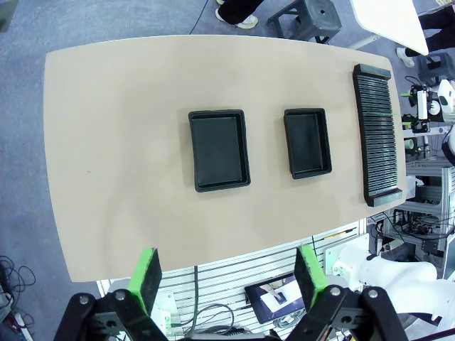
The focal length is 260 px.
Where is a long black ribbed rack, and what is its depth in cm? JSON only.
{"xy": [381, 190], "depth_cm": 78.7}
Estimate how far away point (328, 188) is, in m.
0.741
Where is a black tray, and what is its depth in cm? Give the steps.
Position in the image: (222, 168)
Edge pixels: (216, 111), (223, 188)
Apparent size = sqrt((223 - 216)^2 + (188 - 111)^2) = 77 px
Physical size ≈ 18.8 cm
Distance = focal length * physical size / apparent size = 260 * 18.8 / 77 = 63.5 cm
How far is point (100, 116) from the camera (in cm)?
54.6
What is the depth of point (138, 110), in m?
0.573
